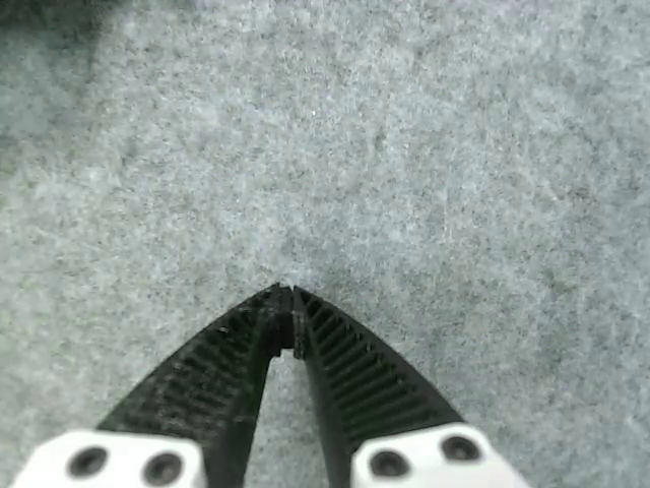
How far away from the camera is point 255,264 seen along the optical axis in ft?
0.46

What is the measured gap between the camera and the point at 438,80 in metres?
0.14

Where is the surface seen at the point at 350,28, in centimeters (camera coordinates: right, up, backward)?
(1.0, 6.6, -14.6)

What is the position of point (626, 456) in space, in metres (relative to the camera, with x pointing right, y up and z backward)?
(0.089, -0.063, -0.133)

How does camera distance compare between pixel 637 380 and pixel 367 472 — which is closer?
pixel 367 472

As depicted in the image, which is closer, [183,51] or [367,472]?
[367,472]

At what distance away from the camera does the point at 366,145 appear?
5.62 inches

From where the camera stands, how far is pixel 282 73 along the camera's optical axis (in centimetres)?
14.5

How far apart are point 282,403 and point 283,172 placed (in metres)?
0.07

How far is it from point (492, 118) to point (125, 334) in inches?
5.10

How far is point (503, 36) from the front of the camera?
14.3cm

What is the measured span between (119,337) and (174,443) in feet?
0.25

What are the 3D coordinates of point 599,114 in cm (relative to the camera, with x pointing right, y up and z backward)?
(8.5, 3.8, -14.1)

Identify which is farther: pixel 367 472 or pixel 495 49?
pixel 495 49

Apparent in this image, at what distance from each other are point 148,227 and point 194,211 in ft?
0.05

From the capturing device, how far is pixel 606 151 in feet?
0.46

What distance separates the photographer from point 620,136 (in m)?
0.14

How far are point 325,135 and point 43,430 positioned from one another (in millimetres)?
123

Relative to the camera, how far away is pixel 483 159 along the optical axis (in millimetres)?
141

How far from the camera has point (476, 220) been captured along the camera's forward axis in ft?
0.46

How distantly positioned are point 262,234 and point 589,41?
0.12 metres
